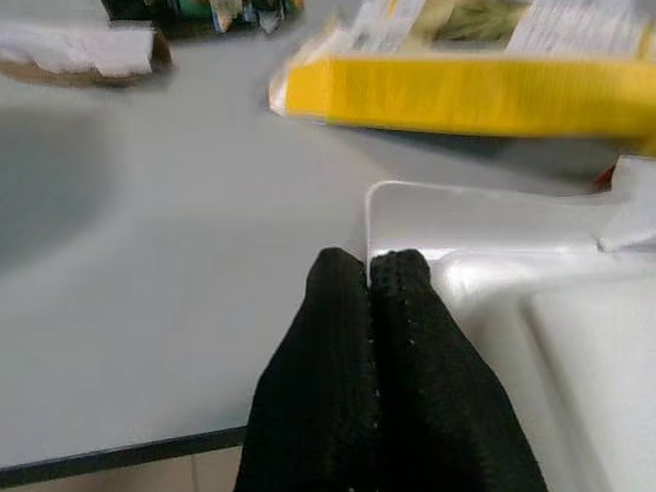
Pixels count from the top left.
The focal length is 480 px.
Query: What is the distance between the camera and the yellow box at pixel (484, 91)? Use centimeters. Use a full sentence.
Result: The yellow box at pixel (484, 91) lies at roughly 19.1 centimeters from the camera.
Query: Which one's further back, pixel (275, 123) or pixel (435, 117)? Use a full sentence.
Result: Of pixel (275, 123) and pixel (435, 117), the one sitting further away is pixel (275, 123).
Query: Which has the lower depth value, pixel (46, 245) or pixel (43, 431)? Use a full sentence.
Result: Depth-wise, of pixel (46, 245) and pixel (43, 431), the nearer is pixel (43, 431).
